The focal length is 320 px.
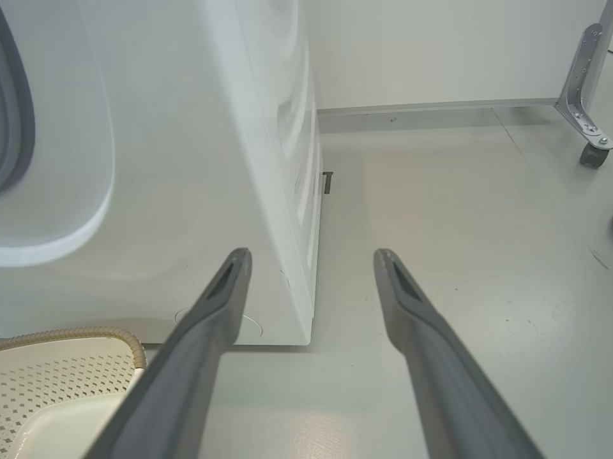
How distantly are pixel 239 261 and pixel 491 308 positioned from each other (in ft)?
1.538

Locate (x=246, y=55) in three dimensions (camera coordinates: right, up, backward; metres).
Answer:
(-0.036, 0.107, -0.189)

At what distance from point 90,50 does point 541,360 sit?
0.542m

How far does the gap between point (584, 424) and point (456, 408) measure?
437 millimetres

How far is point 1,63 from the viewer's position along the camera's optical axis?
0.173m

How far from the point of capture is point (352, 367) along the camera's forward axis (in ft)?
1.353

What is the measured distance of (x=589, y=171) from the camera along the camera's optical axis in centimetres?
62.6

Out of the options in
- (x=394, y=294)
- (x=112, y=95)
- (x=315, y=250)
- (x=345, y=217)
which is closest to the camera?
(x=394, y=294)

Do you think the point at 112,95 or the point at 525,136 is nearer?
the point at 112,95

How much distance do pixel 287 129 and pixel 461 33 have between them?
54.9cm

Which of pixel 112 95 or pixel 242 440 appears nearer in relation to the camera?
pixel 112 95

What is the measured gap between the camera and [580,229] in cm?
52.8

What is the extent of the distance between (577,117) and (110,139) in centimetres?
85.8

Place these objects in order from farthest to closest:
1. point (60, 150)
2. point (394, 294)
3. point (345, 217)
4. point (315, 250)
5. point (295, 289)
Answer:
point (345, 217), point (315, 250), point (295, 289), point (60, 150), point (394, 294)

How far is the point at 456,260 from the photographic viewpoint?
0.517 m

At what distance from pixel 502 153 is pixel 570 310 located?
39.3cm

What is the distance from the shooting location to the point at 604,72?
35.63 inches

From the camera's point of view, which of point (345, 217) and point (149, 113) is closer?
point (149, 113)

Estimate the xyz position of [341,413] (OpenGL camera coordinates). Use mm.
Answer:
(42, -221, -376)

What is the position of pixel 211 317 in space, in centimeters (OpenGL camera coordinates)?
(-2.2, -2.1, -7.3)

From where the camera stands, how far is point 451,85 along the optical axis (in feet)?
2.319

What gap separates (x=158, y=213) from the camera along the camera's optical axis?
23.8 cm

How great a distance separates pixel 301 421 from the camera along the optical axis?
0.374m
